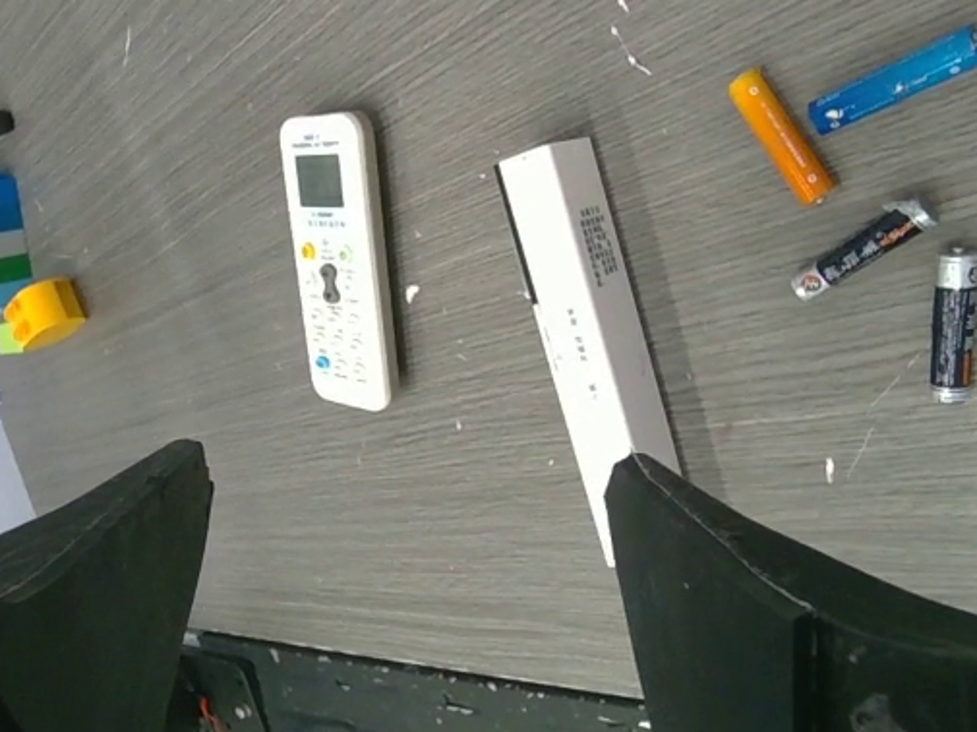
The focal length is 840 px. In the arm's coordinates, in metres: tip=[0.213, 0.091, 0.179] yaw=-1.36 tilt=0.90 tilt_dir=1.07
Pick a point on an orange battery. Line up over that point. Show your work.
Orange battery: at (759, 105)
Going straight down, the gripper lands at: (782, 285)
Error right in the image ≈ -0.011 m
Error up in the image ≈ 0.054 m
Image right, in the arm's axes = (cos(yaw), sin(yaw)) = (cos(-1.36), sin(-1.36)) = (0.209, -0.978)
Image up, in the arm's axes = (-sin(yaw), cos(yaw)) = (0.978, 0.209)
Move = error right × image right + error up × image up = -0.011 × (0.209, -0.978) + 0.054 × (0.978, 0.209) = (0.051, 0.022) m
Goal = tip + move = (0.213, 0.091) + (0.051, 0.022) = (0.264, 0.113) m
Distance to move = √(0.051² + 0.022²) = 0.056 m
Lined up before moving (within 0.02 m)? 0.056 ≥ 0.02, so no
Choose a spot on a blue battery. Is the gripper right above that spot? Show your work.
Blue battery: at (952, 57)
Going straight down, the gripper lands at: (782, 285)
Error right in the image ≈ 0.037 m
Error up in the image ≈ 0.068 m
Image right, in the arm's axes = (cos(yaw), sin(yaw)) = (cos(-1.36), sin(-1.36)) = (0.209, -0.978)
Image up, in the arm's axes = (-sin(yaw), cos(yaw)) = (0.978, 0.209)
Move = error right × image right + error up × image up = 0.037 × (0.209, -0.978) + 0.068 × (0.978, 0.209) = (0.074, -0.022) m
Goal = tip + move = (0.213, 0.091) + (0.074, -0.022) = (0.287, 0.069) m
Distance to move = √(0.074² + (-0.022)²) = 0.077 m
Lined up (within 0.02 m)? 0.077 ≥ 0.02, so no
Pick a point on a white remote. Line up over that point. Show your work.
White remote: at (337, 227)
Going straight down, the gripper lands at: (782, 285)
Error right in the image ≈ -0.182 m
Error up in the image ≈ -0.003 m
Image right, in the arm's axes = (cos(yaw), sin(yaw)) = (cos(-1.36), sin(-1.36)) = (0.209, -0.978)
Image up, in the arm's axes = (-sin(yaw), cos(yaw)) = (0.978, 0.209)
Move = error right × image right + error up × image up = -0.182 × (0.209, -0.978) + (-0.003) × (0.978, 0.209) = (-0.041, 0.177) m
Goal = tip + move = (0.213, 0.091) + (-0.041, 0.177) = (0.172, 0.268) m
Distance to move = √((-0.041)² + 0.177²) = 0.182 m
Lined up before moving (within 0.02 m)? 0.182 ≥ 0.02, so no
